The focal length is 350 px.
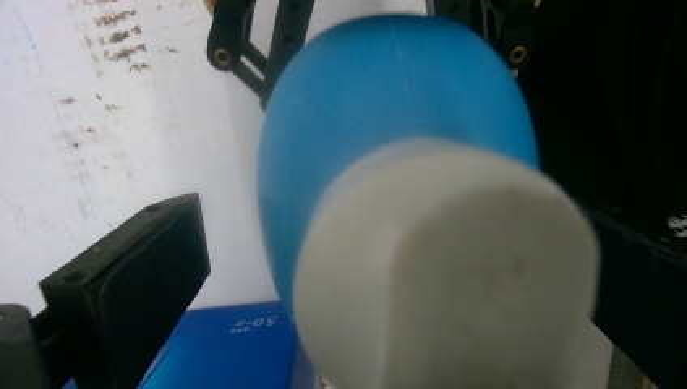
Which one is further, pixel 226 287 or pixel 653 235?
pixel 226 287

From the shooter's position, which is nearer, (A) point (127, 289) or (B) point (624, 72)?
(A) point (127, 289)

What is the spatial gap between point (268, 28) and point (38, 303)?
0.30 m

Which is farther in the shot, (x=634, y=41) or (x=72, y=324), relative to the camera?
(x=634, y=41)

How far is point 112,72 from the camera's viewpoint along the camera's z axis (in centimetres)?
24.4

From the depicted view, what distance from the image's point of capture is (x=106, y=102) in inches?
9.84

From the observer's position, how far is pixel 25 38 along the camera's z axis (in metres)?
0.24

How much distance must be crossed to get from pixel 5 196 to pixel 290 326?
9.50 inches

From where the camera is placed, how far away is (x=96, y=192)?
26.8cm

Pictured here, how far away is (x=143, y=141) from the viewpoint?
0.845 feet

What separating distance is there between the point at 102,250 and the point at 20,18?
273mm

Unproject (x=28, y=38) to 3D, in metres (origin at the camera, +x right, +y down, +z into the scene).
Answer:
(-0.215, -0.107, 0.238)

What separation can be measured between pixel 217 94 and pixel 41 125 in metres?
0.13

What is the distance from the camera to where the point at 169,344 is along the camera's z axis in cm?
25.4

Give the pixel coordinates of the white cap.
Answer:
(446, 276)

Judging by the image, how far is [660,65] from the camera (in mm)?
309

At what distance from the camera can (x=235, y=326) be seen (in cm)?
26.7

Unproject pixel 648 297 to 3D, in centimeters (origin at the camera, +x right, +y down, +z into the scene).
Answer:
(5.8, 2.0, 6.7)
